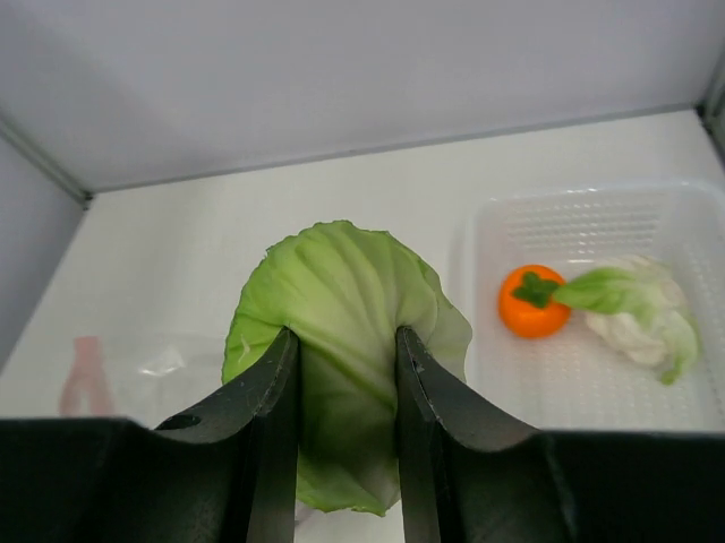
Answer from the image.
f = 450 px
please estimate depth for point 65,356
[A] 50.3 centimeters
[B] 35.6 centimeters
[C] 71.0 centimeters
[C]
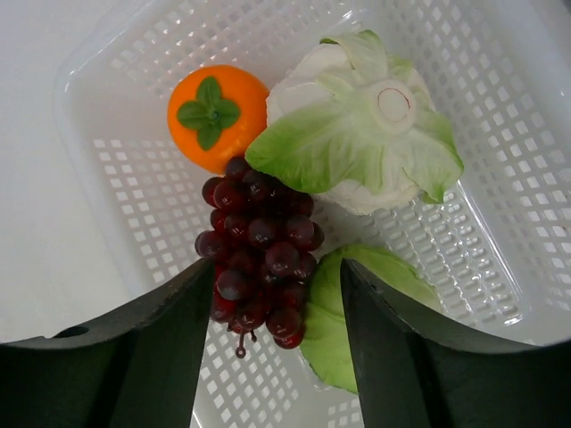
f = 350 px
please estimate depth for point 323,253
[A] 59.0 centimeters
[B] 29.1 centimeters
[B]
